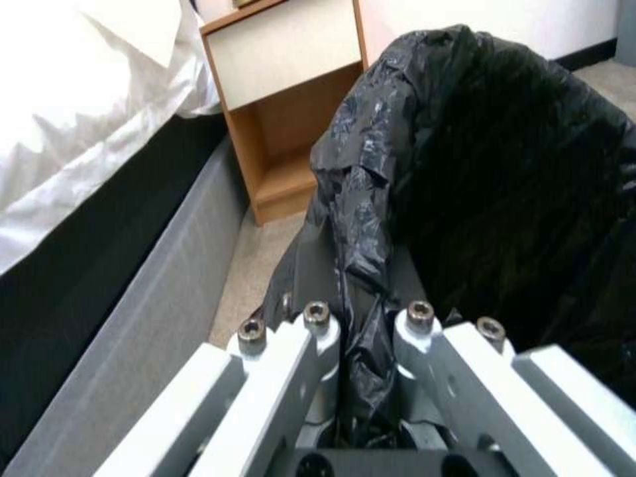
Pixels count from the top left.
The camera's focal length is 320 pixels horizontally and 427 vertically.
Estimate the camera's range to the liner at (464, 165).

About 16.0 cm.

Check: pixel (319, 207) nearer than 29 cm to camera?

Yes.

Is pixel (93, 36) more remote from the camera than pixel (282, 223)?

No.

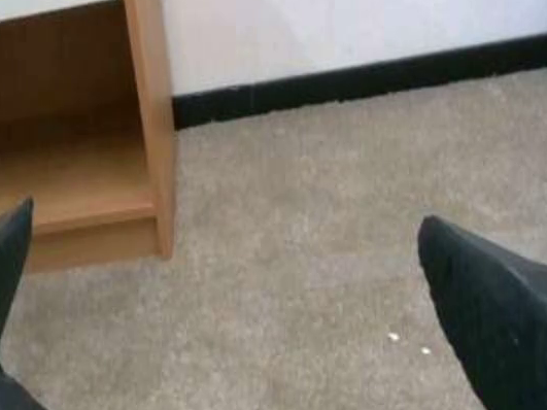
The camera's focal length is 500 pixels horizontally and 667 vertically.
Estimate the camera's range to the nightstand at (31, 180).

About 72.9 cm.

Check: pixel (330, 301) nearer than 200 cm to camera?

Yes.

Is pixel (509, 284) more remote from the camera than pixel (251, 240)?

No.

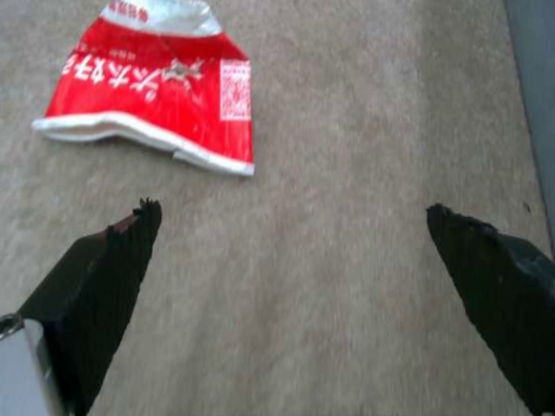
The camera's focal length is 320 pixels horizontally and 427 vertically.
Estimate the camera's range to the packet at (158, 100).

About 25.2 cm.

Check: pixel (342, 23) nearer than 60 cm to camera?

Yes.

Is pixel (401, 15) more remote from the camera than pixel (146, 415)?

Yes.

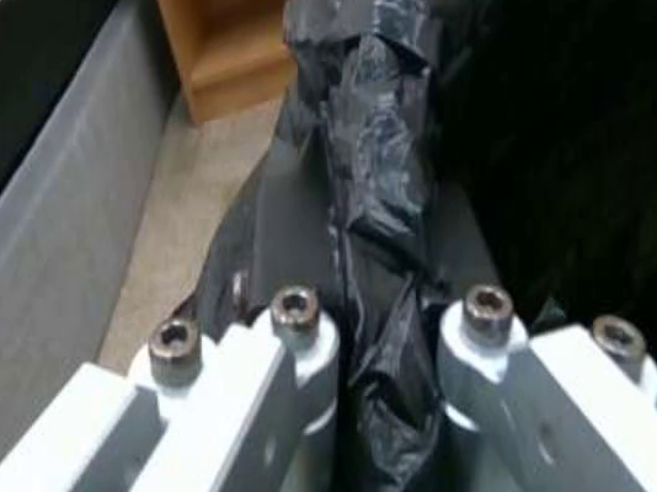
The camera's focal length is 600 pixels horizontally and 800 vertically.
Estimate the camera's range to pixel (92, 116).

About 79.2 cm.

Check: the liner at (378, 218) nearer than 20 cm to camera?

Yes.

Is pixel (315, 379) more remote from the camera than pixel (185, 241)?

No.

